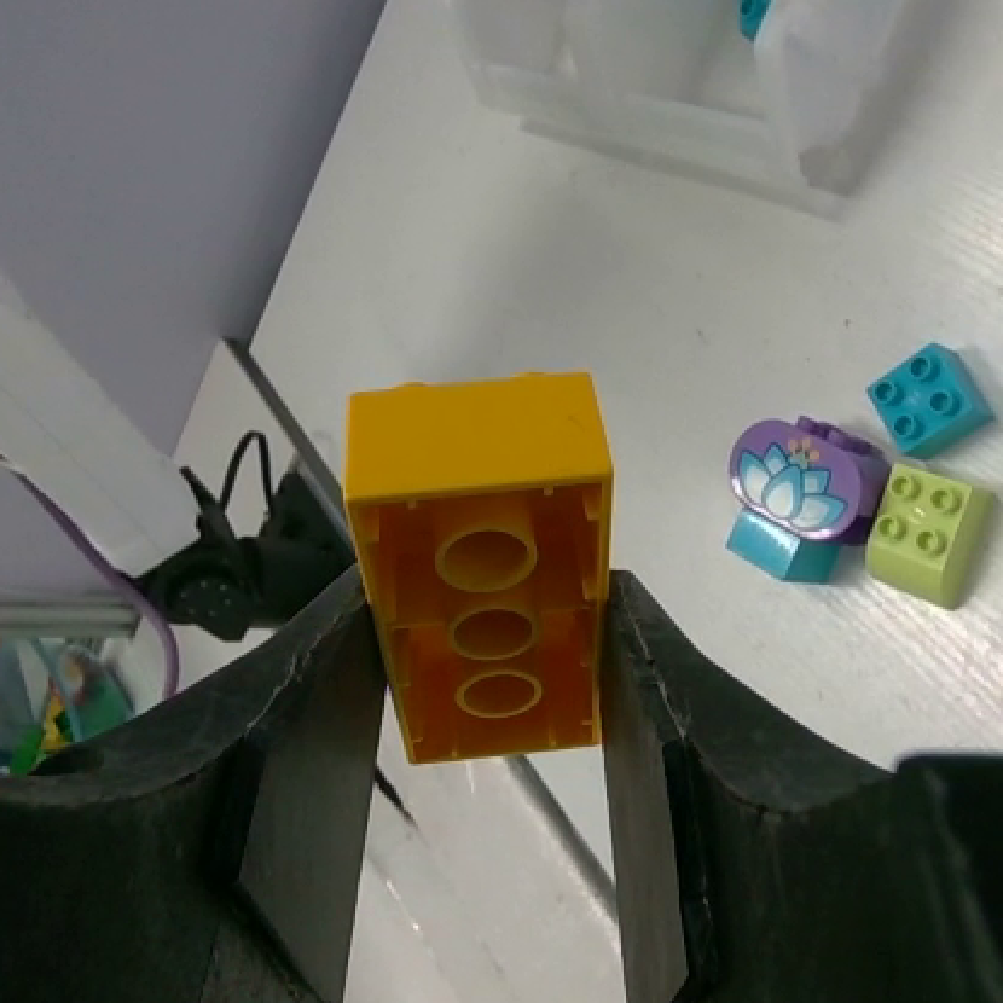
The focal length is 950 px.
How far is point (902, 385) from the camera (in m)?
0.358
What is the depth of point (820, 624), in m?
0.393
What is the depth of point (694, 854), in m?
0.058
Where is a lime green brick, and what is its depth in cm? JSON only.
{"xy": [922, 552], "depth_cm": 34.2}
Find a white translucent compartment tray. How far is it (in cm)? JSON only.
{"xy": [624, 61], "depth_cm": 44.6}
